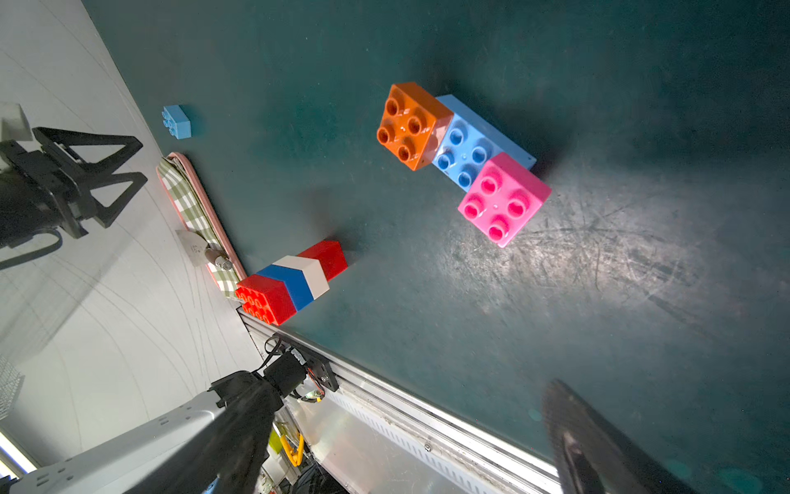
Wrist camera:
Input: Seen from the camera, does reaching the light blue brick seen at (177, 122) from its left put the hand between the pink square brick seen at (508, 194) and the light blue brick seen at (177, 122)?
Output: no
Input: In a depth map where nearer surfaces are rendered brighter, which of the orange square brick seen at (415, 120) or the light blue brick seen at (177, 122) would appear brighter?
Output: the orange square brick
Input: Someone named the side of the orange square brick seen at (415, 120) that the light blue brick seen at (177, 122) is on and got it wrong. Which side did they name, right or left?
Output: right
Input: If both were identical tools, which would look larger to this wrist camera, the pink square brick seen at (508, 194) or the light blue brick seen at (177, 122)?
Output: the pink square brick
